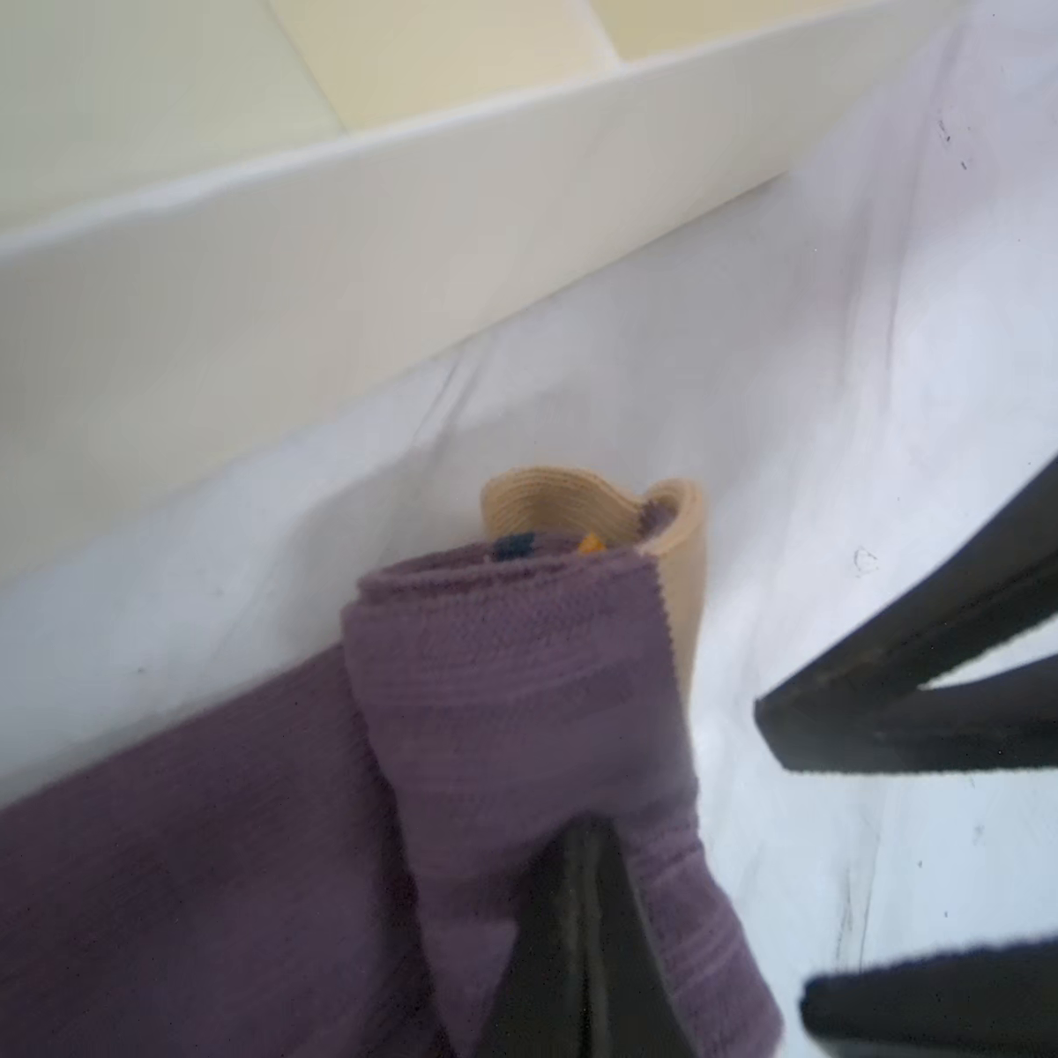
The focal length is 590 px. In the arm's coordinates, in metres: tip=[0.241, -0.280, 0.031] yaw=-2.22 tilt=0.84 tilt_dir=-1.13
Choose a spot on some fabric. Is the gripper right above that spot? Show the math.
Fabric: pixel (188, 905)
Where the gripper would land: (519, 826)
Error right in the image ≈ -0.053 m
Error up in the image ≈ -0.003 m
Image right, in the arm's axes = (cos(yaw), sin(yaw)) = (cos(-2.22), sin(-2.22)) = (-0.605, -0.797)
Image up, in the arm's axes = (-sin(yaw), cos(yaw)) = (0.797, -0.605)
Move = error right × image right + error up × image up = -0.053 × (-0.605, -0.797) + (-0.003) × (0.797, -0.605) = (0.030, 0.044) m
Goal = tip + move = (0.241, -0.280) + (0.030, 0.044) = (0.271, -0.236) m
Distance to move = √(0.030² + 0.044²) = 0.053 m
Lined up (within 0.02 m)? 0.053 ≥ 0.02, so no
